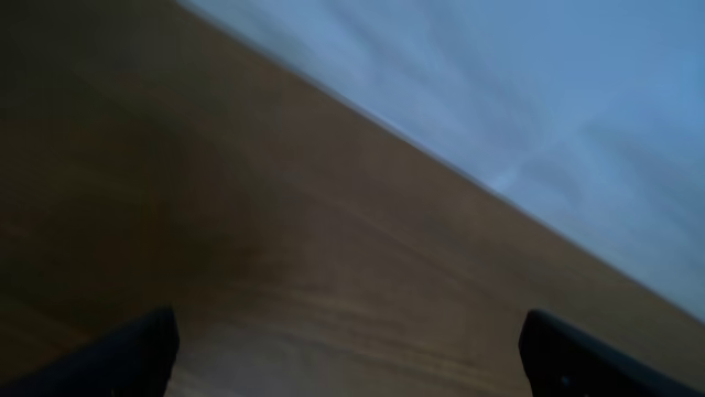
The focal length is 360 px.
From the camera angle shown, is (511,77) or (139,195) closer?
(139,195)

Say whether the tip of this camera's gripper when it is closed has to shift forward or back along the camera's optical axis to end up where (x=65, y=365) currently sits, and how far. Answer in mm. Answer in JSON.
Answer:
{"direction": "back", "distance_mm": 31}

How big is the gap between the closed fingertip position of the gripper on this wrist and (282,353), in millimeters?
254

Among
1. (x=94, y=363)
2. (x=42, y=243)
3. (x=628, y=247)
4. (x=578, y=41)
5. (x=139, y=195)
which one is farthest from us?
(x=628, y=247)

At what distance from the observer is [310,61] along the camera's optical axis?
19.16 inches

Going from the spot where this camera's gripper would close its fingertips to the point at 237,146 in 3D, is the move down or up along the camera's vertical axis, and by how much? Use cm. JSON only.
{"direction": "up", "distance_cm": 9.6}

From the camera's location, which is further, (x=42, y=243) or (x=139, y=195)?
(x=139, y=195)

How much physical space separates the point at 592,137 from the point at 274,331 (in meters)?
0.431

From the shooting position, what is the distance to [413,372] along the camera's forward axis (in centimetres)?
36.3

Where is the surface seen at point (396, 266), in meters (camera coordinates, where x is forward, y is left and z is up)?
(0.416, -0.060, -0.078)

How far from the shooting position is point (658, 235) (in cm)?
51.5

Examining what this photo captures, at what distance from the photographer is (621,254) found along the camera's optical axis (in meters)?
0.566

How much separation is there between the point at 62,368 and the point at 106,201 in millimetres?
309

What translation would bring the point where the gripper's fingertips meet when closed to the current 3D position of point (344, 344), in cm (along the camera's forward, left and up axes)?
(25.1, 0.1, -10.6)

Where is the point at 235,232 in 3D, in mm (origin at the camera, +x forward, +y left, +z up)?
(358, 110, -33)

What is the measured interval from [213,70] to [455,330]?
0.428 metres

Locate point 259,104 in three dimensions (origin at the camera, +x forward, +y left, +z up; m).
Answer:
(0.449, 0.107, 0.120)

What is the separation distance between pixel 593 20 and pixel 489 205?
26.6 cm

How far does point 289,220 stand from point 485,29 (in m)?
0.295

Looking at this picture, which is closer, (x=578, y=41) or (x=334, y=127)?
(x=578, y=41)

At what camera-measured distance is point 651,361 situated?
51.7cm

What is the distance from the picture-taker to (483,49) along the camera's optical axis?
399mm

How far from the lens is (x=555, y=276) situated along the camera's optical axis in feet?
1.706

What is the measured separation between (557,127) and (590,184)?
111 millimetres

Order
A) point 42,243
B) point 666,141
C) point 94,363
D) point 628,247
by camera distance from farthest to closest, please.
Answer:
1. point 628,247
2. point 666,141
3. point 42,243
4. point 94,363

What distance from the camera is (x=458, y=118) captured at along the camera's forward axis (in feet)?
1.568

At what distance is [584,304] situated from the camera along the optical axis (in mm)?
514
